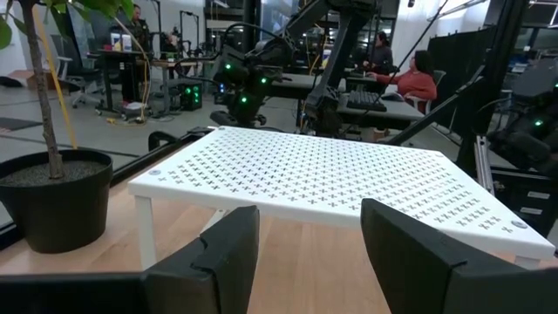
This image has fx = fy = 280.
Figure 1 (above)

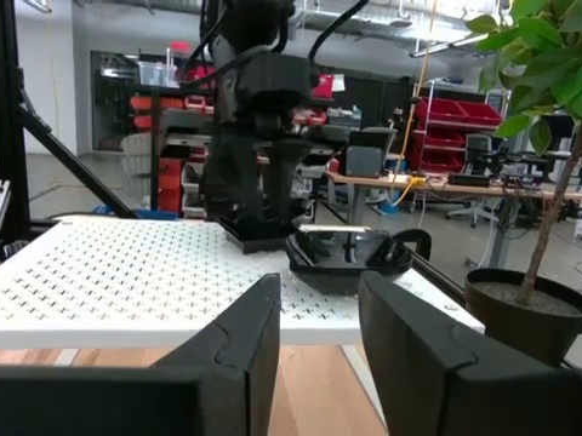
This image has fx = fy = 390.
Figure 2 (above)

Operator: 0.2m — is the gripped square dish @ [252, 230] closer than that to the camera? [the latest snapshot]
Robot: no
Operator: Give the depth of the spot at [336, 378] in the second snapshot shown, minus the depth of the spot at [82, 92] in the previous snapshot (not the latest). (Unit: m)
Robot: -3.23
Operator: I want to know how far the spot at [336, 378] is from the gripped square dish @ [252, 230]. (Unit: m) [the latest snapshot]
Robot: 0.18
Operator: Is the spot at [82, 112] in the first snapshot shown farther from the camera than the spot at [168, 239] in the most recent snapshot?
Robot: yes
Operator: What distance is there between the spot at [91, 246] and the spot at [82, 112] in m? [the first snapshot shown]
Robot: 3.90
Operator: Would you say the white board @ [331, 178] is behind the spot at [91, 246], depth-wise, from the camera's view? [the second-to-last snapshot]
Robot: no
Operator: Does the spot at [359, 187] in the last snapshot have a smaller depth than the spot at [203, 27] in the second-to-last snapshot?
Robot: yes
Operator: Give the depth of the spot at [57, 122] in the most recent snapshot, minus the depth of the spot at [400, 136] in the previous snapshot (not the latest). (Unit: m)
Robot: 3.56
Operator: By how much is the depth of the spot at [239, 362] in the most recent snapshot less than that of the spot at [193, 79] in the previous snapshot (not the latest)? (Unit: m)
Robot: 3.64
